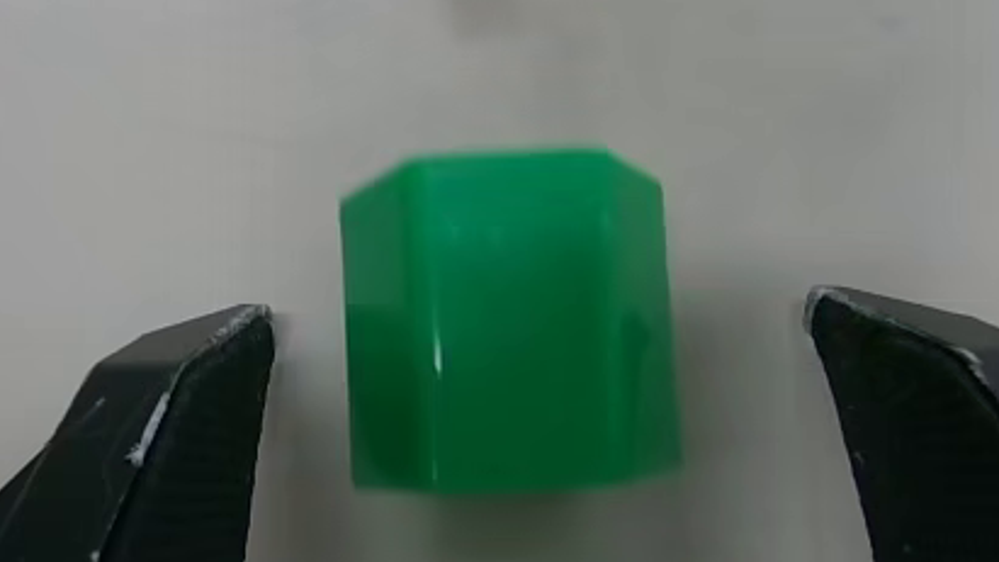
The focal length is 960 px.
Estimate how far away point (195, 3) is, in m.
0.11
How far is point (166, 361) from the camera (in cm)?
7.7
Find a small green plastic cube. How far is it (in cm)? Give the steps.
Position in the image: (511, 317)
Endpoints: (502, 150), (517, 493)
Apparent size = √((517 - 502)² + (493 - 150)²) = 343 px
Actual size ≈ 2.9 cm
Depth = focal length · actual size / apparent size = 960 · 2.9 / 343 = 8.1 cm
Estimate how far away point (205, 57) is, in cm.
11.2
